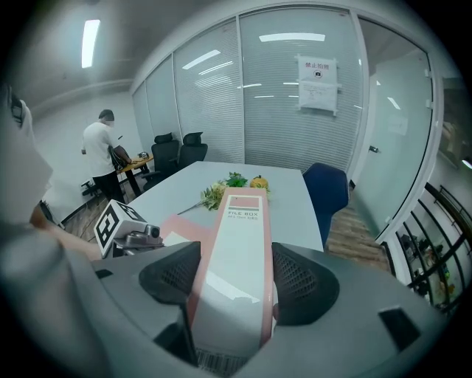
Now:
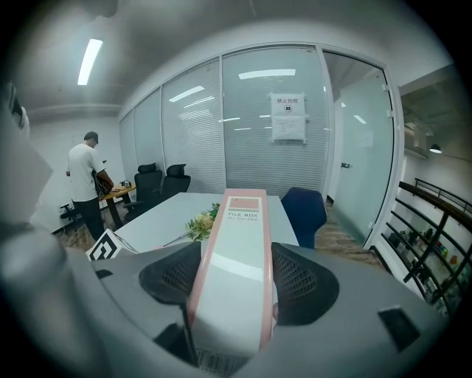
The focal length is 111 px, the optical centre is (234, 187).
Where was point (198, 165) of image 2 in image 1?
[215, 134]
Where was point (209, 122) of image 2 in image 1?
[227, 89]
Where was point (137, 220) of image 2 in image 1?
[154, 189]
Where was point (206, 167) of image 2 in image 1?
[224, 136]
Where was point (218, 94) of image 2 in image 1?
[237, 57]
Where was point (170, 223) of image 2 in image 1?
[186, 191]
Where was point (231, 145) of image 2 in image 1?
[251, 111]
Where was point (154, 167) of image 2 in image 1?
[170, 137]
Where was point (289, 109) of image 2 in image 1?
[319, 75]
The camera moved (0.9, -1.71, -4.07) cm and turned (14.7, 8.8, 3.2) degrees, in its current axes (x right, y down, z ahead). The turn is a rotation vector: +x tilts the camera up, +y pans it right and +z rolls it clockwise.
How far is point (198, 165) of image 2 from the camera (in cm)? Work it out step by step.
Match in image 1: (215, 134)
Lens distortion: small
With the camera's turn undone = (215, 134) rotated by (-14.7, -8.8, -3.2) degrees = (197, 166)
Parallax in x = 197 - 198 = -1 px, too small to triangulate
Estimated depth ≈ 143.4 cm
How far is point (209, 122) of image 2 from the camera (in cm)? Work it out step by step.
Match in image 1: (227, 89)
Lens distortion: too large to triangulate
Estimated depth ≈ 120.3 cm
